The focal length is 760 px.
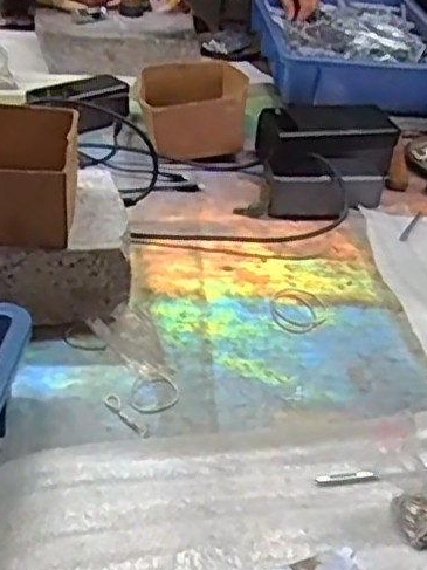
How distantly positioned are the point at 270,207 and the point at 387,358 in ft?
0.800

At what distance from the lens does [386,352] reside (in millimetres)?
665

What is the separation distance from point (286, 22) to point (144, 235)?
0.669 m

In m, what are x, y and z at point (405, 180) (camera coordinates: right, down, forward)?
(0.229, -0.124, 0.907)

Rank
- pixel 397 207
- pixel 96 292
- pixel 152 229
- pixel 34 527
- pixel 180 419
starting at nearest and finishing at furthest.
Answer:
pixel 34 527, pixel 180 419, pixel 96 292, pixel 152 229, pixel 397 207

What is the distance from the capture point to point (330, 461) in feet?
1.814

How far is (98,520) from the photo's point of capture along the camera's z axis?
1.574 ft

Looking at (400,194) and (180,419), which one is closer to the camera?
(180,419)

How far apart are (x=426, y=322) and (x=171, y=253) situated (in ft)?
0.831

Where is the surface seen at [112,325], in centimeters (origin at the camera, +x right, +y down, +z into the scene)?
(-8.5, 3.4, 63.6)

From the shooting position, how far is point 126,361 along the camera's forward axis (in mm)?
618

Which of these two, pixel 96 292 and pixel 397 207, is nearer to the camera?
pixel 96 292

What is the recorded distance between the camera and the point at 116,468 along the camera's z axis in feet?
1.688

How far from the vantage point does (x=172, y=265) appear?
0.741m

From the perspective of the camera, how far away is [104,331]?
2.076 feet

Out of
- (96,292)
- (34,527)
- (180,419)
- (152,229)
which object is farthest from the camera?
(152,229)

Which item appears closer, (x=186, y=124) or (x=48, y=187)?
(x=48, y=187)

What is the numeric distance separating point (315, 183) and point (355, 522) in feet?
1.321

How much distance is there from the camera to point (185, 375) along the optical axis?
0.614 m

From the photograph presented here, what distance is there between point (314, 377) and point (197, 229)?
229 mm

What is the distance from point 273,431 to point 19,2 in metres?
0.972

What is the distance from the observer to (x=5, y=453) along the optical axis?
54.2cm

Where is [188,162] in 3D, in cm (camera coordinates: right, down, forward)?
(-2.9, -14.3, 88.5)
